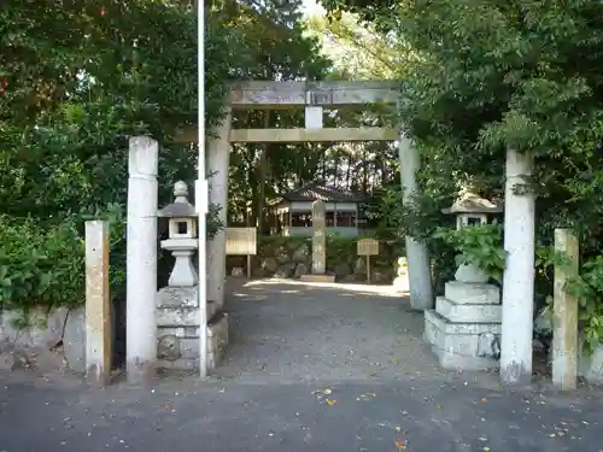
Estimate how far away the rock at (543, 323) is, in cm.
509.0
